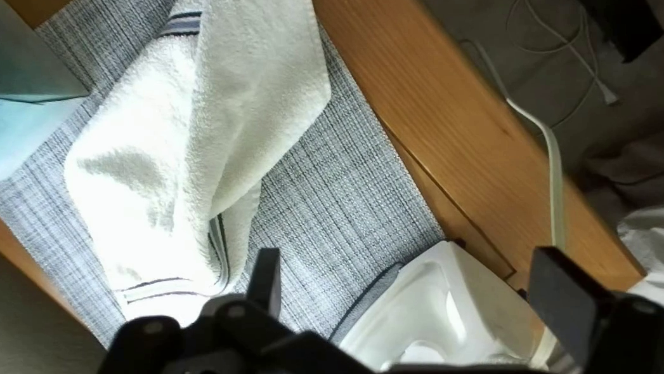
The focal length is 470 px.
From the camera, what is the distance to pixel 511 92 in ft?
3.318

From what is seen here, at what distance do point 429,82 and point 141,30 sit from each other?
23.6 cm

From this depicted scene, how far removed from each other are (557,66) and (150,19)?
2.901ft

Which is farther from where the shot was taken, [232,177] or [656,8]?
[656,8]

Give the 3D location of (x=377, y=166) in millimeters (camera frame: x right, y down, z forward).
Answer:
(38, -18, 397)

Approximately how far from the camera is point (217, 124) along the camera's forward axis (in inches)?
13.11

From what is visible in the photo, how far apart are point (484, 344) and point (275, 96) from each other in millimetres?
226

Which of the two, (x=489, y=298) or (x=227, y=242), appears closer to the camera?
(x=489, y=298)

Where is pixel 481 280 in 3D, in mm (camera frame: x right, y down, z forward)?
(112, 71, 353)

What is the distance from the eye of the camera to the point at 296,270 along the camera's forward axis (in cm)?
42.0

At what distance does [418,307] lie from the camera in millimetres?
365

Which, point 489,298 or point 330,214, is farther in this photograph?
point 330,214

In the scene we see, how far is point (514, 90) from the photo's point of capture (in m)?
1.011

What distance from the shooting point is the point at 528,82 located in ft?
3.303

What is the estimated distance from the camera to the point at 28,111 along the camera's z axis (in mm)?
321

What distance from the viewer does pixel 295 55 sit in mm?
359

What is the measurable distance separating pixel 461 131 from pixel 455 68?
50mm
